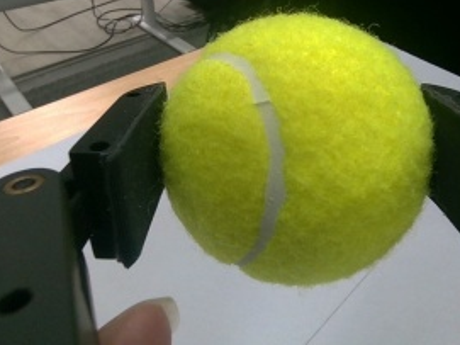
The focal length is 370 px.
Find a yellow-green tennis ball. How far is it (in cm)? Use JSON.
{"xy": [296, 145], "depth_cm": 8.1}
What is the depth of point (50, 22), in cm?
211.5
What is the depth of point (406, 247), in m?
0.31
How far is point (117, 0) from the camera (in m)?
2.39
